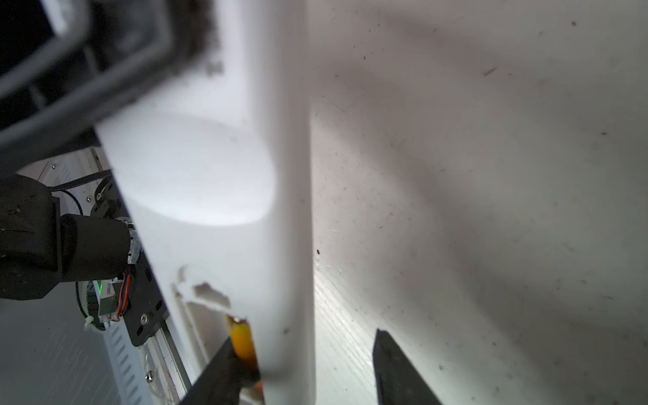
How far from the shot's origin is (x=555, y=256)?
0.146m

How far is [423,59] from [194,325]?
210 millimetres

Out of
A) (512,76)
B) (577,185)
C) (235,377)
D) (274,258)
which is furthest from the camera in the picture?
(512,76)

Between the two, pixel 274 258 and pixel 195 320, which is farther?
pixel 195 320

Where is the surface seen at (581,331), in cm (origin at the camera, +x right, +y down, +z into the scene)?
(12.9, 6.1, 13.7)

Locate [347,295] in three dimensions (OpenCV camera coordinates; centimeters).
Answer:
(1.6, 6.3, 18.6)

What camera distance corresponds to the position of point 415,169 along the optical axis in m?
0.181

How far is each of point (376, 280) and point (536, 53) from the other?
0.549 feet

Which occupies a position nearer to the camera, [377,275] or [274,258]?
[274,258]

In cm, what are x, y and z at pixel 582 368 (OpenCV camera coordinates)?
(12.7, 7.7, 13.5)

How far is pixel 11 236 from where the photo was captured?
174 millimetres

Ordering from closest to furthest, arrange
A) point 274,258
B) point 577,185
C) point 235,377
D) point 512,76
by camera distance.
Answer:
point 274,258 → point 235,377 → point 577,185 → point 512,76

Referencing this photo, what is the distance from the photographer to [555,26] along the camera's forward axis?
0.163 meters

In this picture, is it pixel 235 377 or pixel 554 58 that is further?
pixel 554 58

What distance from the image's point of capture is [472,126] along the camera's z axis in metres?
0.172

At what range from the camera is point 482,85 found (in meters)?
0.174

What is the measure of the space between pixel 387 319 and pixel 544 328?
3.18 inches

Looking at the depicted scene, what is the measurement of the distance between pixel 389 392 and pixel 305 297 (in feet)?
0.136

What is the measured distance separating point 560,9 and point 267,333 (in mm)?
236

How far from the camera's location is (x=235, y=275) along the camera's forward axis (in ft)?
0.197

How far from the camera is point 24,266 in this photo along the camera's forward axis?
179 millimetres

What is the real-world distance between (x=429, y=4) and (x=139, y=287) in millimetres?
364

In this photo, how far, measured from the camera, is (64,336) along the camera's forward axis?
31.6cm
